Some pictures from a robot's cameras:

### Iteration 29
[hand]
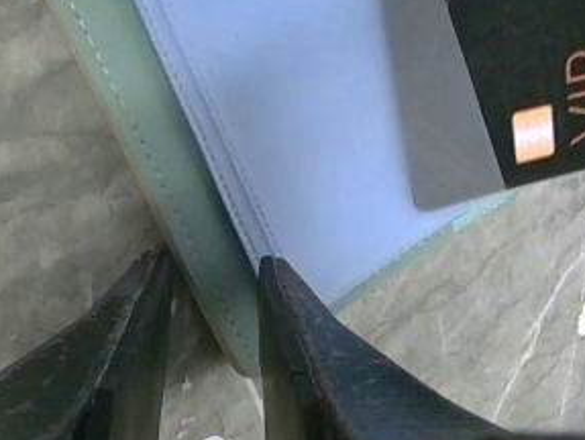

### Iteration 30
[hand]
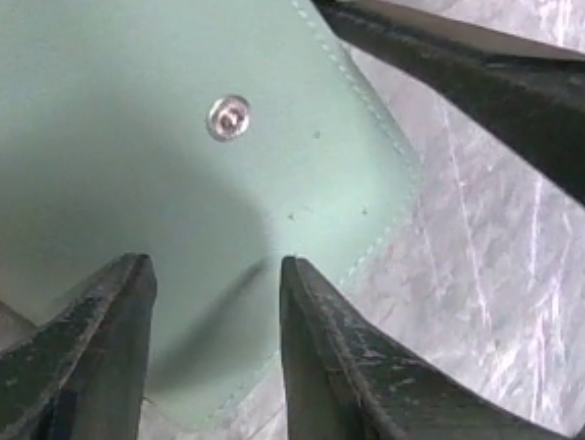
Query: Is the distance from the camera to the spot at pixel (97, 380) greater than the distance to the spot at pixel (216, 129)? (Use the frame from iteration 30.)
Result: No.
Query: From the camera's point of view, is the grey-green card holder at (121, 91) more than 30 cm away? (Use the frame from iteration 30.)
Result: No.
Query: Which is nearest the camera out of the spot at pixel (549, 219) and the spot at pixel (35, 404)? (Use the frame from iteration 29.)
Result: The spot at pixel (35, 404).
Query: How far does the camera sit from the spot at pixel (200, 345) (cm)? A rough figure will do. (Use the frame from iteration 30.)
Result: 16 cm.
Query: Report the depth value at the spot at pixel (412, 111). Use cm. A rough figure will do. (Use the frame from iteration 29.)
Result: 16 cm.
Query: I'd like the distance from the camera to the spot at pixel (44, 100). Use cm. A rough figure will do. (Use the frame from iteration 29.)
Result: 13 cm.
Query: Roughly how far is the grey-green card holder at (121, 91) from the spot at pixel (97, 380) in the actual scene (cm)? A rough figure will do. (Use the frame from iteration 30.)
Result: 5 cm.
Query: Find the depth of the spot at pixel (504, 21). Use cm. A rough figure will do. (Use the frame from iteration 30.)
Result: 28 cm.
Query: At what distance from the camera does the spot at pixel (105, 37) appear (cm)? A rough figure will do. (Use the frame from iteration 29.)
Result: 13 cm.
